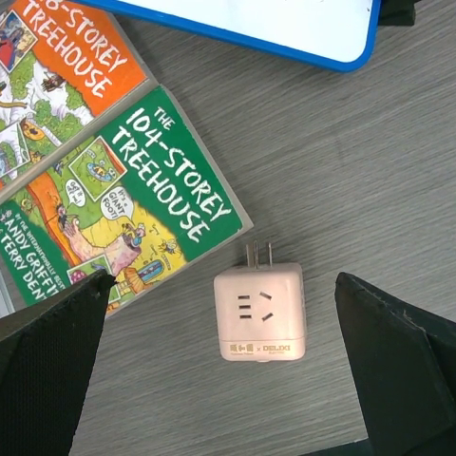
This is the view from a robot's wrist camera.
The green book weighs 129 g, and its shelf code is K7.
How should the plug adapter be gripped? By its sides, avoiding the metal prongs.
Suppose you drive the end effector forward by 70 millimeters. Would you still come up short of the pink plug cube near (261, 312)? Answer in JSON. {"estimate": false}
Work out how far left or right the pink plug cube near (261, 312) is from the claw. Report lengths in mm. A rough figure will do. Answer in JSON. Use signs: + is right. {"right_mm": 21}
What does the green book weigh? 129 g.
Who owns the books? Can't tell from the photo.
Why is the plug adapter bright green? It isn't green; the plug adapter is pale pink.
